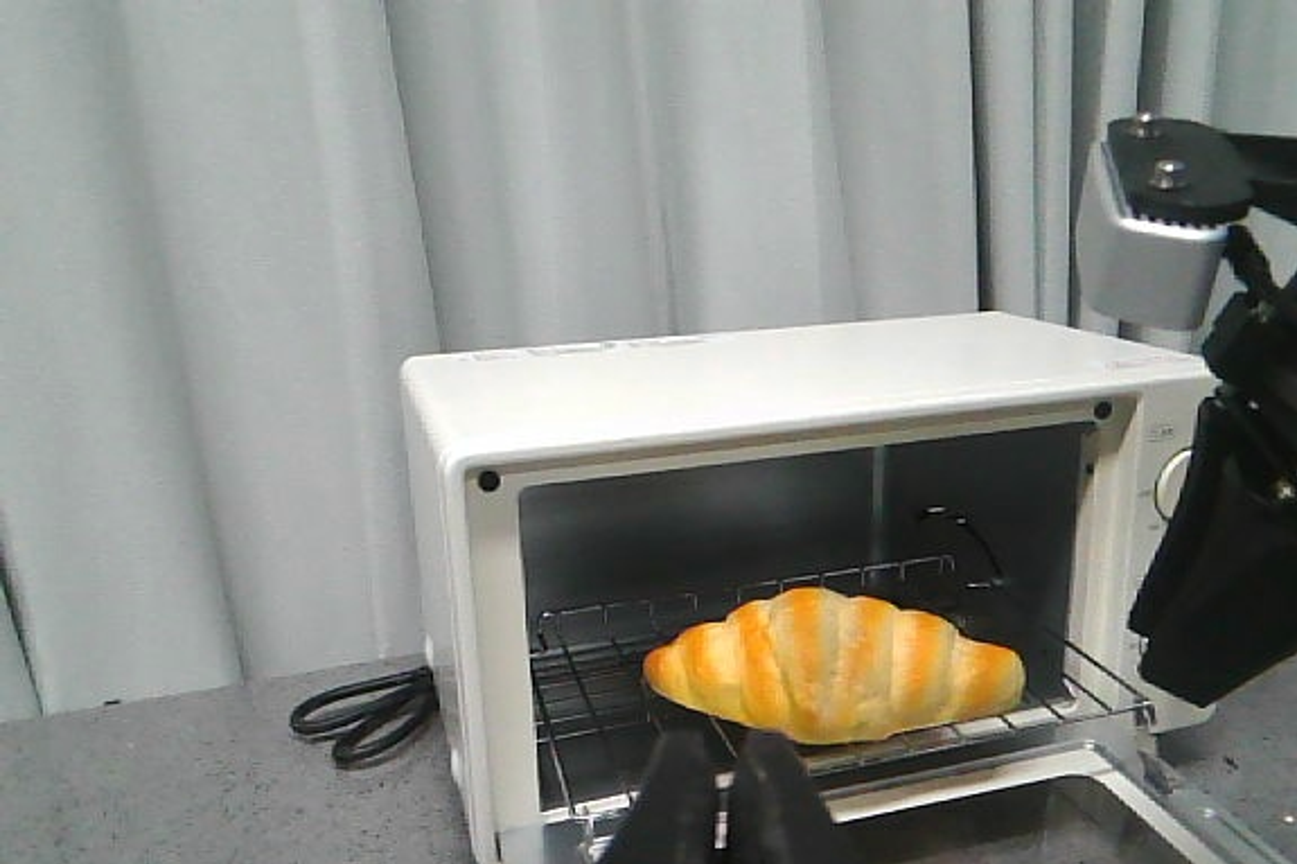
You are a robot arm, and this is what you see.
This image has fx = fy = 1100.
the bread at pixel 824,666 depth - 44 cm
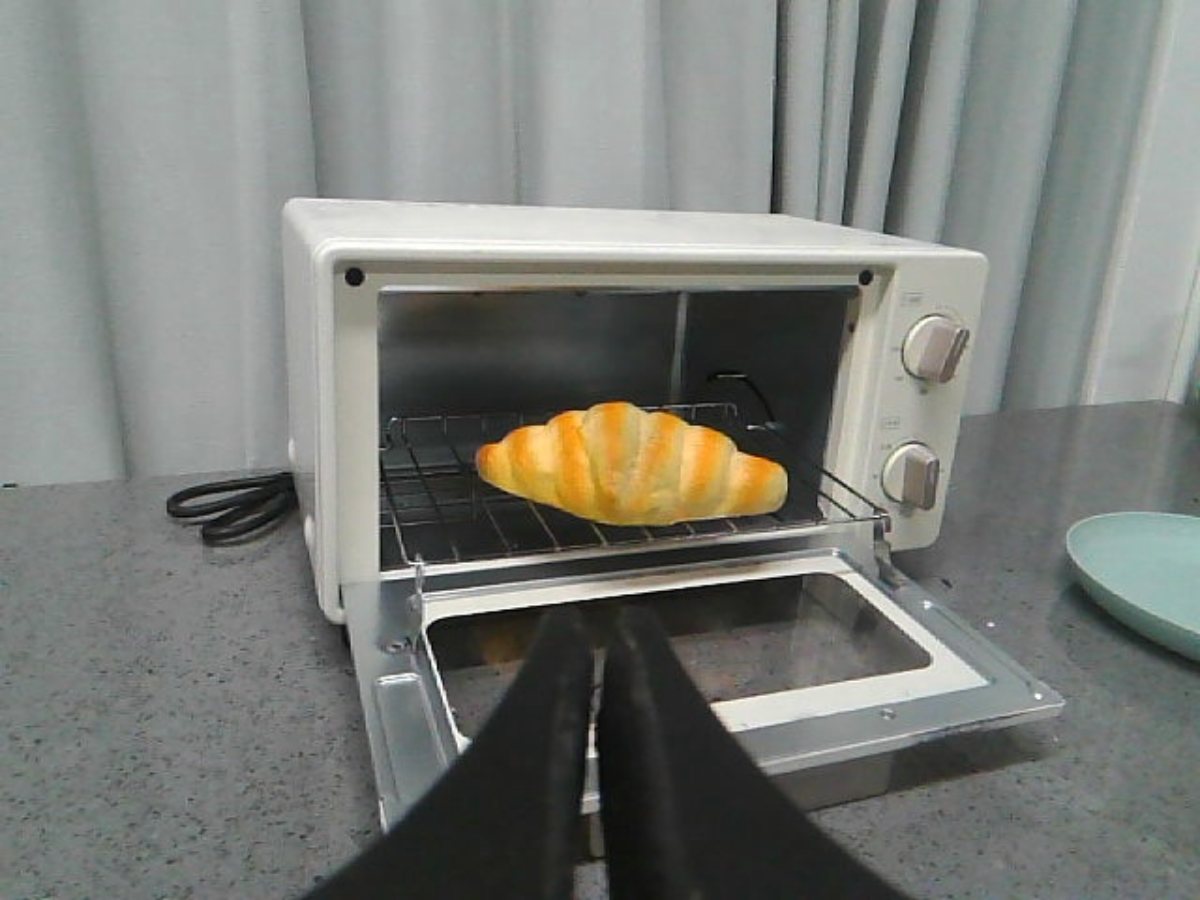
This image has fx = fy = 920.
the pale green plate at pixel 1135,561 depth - 58 cm
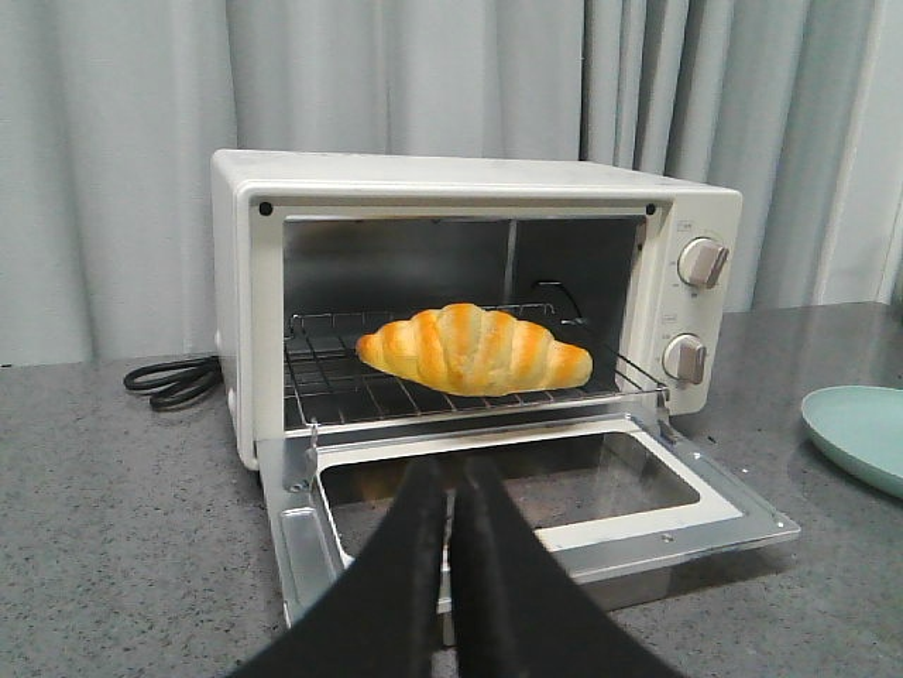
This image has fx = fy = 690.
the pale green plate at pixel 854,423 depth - 58 cm
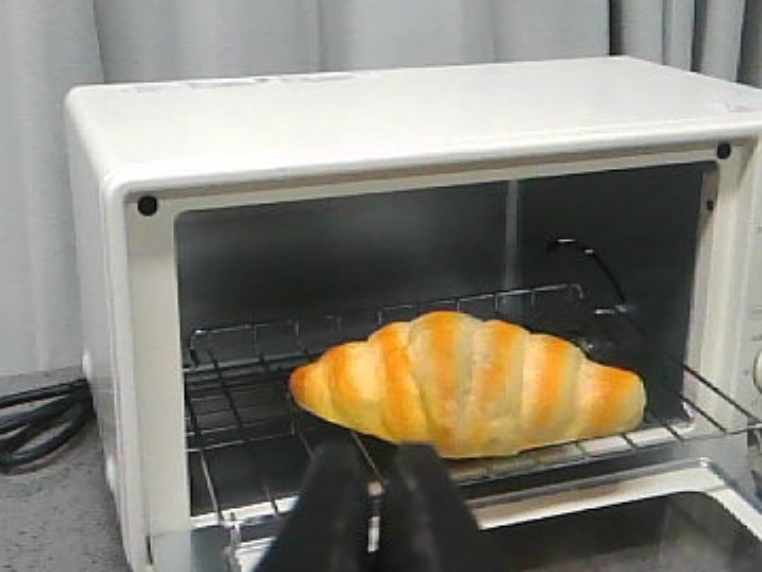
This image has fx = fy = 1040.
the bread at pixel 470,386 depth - 44 cm
